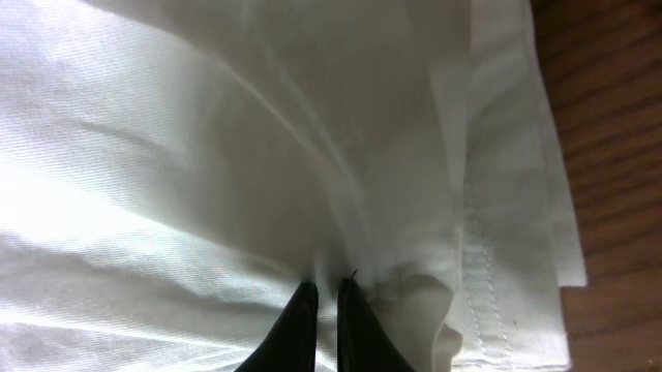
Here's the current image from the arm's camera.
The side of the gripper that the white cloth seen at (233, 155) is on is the left.
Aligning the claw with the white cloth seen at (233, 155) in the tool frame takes 0.9 in to the left and 1.7 in up.
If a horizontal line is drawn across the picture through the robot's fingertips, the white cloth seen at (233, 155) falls above it.
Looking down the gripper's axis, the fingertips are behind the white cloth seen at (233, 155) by 0.2 in.
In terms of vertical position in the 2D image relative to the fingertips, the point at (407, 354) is further down.
